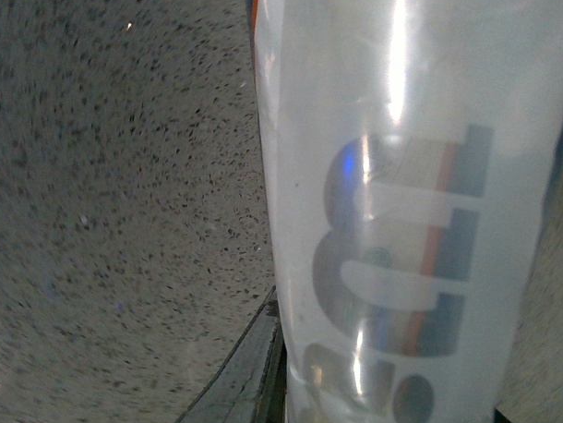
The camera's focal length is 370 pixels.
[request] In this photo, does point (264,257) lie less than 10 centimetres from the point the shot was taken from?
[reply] no
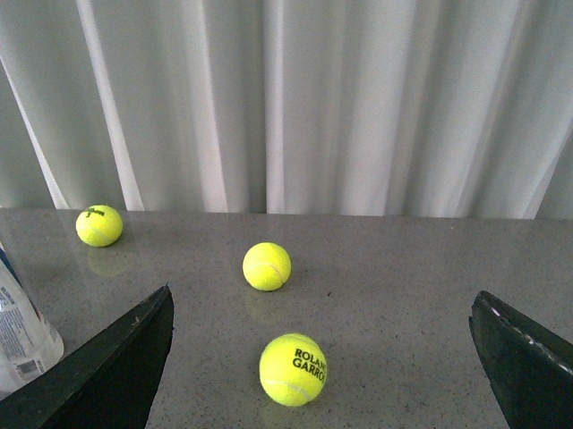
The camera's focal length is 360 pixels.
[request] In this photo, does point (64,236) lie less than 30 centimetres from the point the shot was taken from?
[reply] no
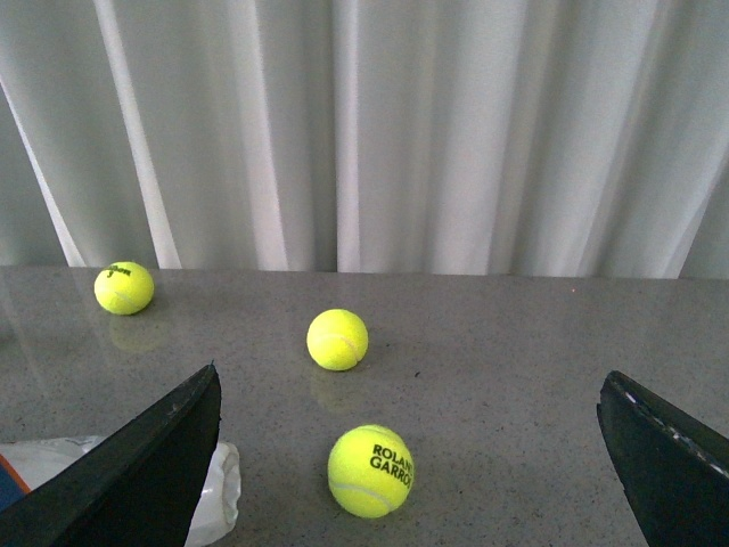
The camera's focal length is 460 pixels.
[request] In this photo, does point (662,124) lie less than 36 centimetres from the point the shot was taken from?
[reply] no
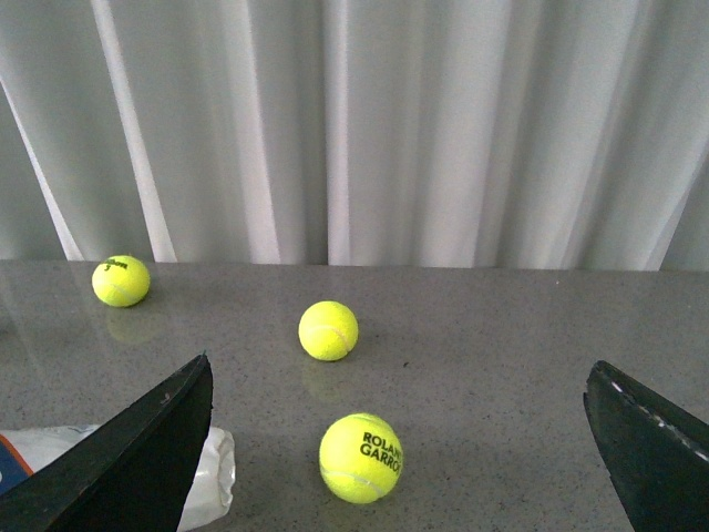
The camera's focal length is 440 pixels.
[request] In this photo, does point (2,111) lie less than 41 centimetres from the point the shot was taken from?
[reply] no
